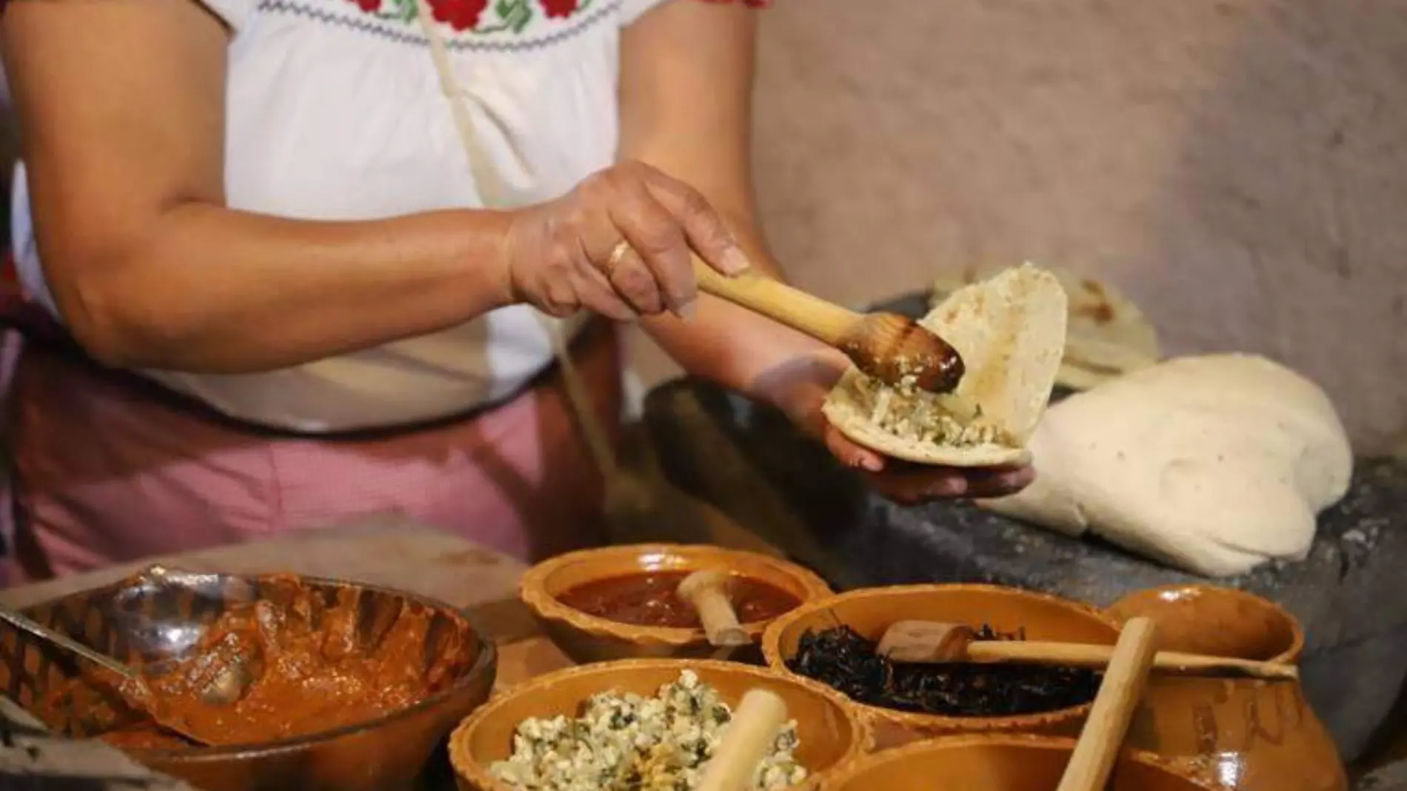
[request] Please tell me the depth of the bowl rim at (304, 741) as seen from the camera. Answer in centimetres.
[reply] 102.2 centimetres
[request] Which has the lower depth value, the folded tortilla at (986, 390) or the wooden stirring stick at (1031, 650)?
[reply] The wooden stirring stick
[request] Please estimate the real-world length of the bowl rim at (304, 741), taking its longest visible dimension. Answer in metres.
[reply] 0.197 metres
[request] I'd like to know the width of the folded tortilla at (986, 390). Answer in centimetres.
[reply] 13.2 centimetres
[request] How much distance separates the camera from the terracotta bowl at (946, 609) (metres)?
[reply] 1.190 metres
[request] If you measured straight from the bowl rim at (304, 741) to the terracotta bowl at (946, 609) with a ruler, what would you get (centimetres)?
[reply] 33.6 centimetres
